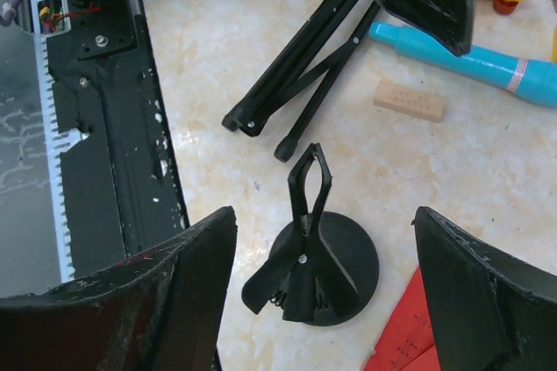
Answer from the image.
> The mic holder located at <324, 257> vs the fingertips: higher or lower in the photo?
lower
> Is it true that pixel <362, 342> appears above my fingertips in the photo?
no
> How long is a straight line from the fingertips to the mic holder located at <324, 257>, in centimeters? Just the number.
2.8
